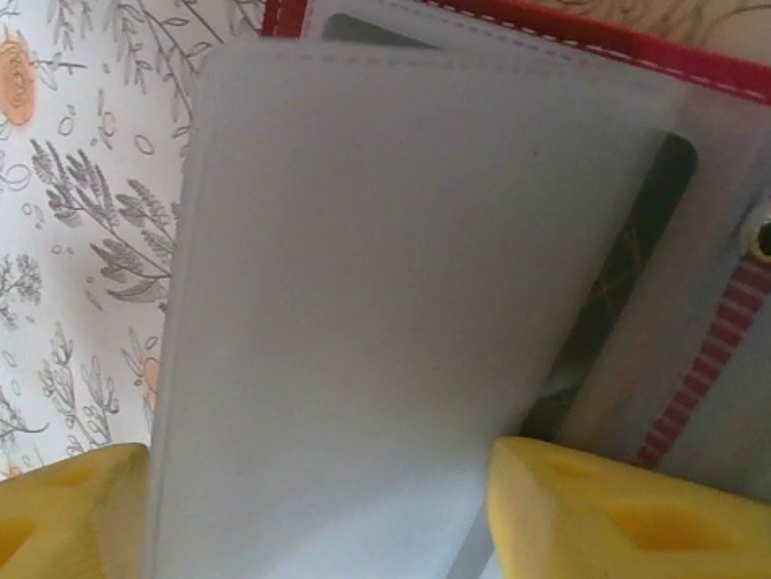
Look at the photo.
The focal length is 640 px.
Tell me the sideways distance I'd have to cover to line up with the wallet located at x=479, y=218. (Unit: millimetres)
Probably 18 millimetres to the right.
